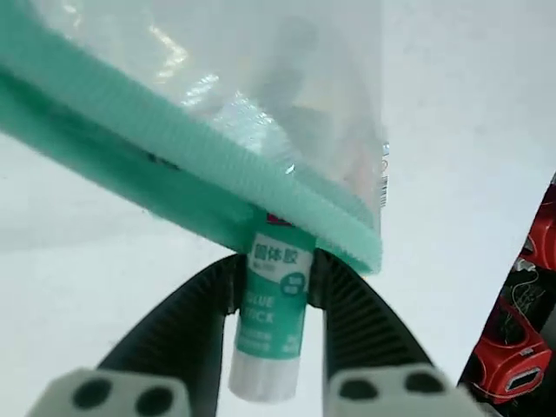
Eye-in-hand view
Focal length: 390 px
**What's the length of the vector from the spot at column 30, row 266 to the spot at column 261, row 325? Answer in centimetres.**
18.9

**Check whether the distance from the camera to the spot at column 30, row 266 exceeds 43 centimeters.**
nope

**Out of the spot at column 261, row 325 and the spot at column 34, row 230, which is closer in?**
spot at column 261, row 325

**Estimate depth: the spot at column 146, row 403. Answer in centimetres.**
7.3

